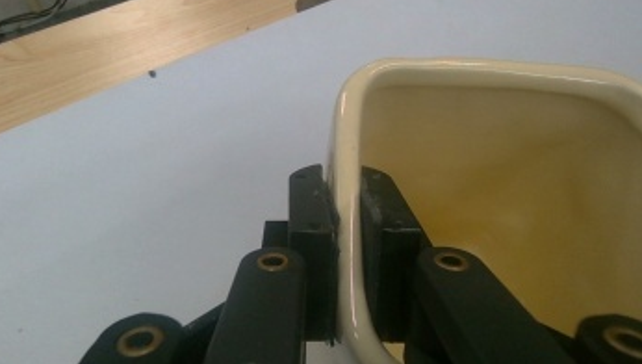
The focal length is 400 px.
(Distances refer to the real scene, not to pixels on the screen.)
Prompt: how far the point at (620, 15) from the point at (119, 260)
Answer in a sentence.
Response: The point at (620, 15) and the point at (119, 260) are 38.2 centimeters apart.

Prompt: Out of the point at (119, 260) and the point at (95, 8), which is closer in? Answer in a sentence.
Response: In the comparison between the point at (119, 260) and the point at (95, 8), the closer to the camera is the point at (119, 260).

Prompt: The point at (95, 8) is how far from the point at (169, 199)? Answer in a sentence.
Response: The straight-line distance between the point at (169, 199) and the point at (95, 8) is 134.1 centimeters.

Prompt: Distance of the point at (592, 104) from the lens? Answer in a sentence.
Response: The range from the camera to the point at (592, 104) is 9.6 centimeters.

Prompt: Compare the depth of the point at (620, 15) and the point at (169, 199); which is closer to the camera? Answer in a sentence.
Response: Between the point at (620, 15) and the point at (169, 199), the lens is nearest to the point at (169, 199).

Prompt: Which one is less deep in the scene, the point at (281, 162) or the point at (433, 19)? Answer in a sentence.
Response: Between the point at (281, 162) and the point at (433, 19), the one that comes first in depth is the point at (281, 162).

Prompt: Could you tell me how far apart the point at (592, 104) and the point at (281, 162) really are? Answer in a sentence.
Response: The distance from the point at (592, 104) to the point at (281, 162) is 14.9 centimeters.

